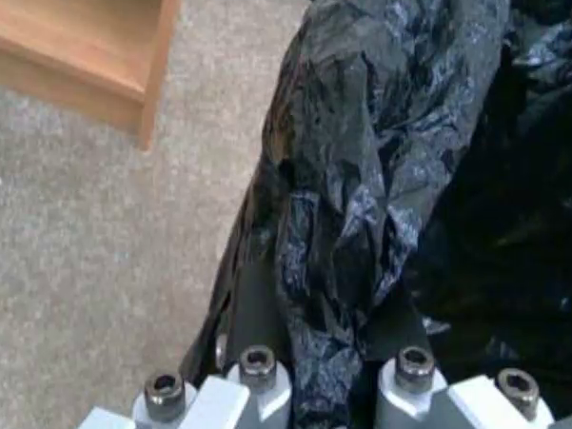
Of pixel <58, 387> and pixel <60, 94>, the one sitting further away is pixel <60, 94>.
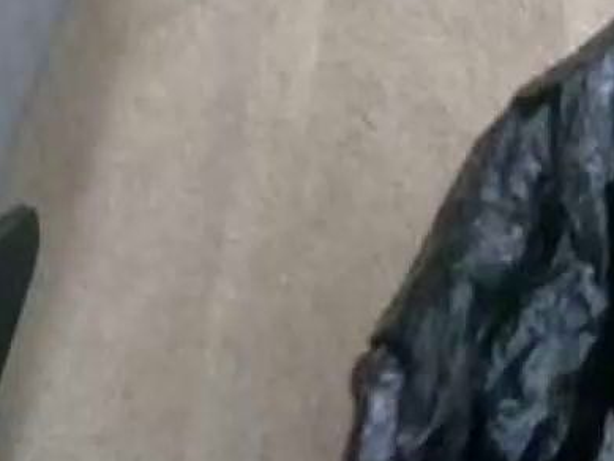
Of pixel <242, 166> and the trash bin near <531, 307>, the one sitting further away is pixel <242, 166>.
